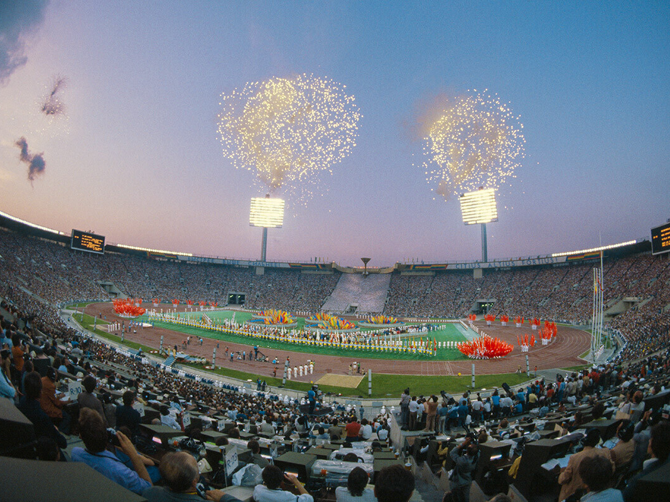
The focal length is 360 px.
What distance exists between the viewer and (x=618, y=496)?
3164 millimetres

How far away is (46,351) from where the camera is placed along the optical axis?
1384cm

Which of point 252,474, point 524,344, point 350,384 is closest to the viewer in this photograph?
point 252,474

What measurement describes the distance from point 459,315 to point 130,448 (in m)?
72.3

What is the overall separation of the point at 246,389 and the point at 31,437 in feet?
73.0

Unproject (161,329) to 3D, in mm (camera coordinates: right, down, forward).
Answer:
(-21997, 9992, 47058)

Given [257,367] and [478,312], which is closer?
[257,367]

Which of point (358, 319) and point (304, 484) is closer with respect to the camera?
point (304, 484)

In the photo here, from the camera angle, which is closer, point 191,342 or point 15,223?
point 191,342

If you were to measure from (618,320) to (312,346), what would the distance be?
122 feet

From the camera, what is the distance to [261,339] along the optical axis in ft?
144

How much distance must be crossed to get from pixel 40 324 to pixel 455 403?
25.2m

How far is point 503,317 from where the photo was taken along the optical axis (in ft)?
196

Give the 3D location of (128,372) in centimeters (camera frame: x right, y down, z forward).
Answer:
(-1097, 649, 1973)

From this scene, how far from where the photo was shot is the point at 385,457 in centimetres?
718

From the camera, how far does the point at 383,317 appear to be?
175 ft

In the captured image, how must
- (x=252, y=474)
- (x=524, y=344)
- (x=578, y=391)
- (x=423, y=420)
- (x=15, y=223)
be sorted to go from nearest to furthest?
(x=252, y=474), (x=423, y=420), (x=578, y=391), (x=524, y=344), (x=15, y=223)

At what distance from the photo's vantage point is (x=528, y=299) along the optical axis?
66.5m

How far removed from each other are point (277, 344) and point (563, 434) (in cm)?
3560

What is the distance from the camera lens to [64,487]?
1.82m

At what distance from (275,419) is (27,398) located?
35.9ft

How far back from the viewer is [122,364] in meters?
22.5

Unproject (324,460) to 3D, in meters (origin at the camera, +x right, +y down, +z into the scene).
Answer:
(-0.16, 3.63, 6.29)
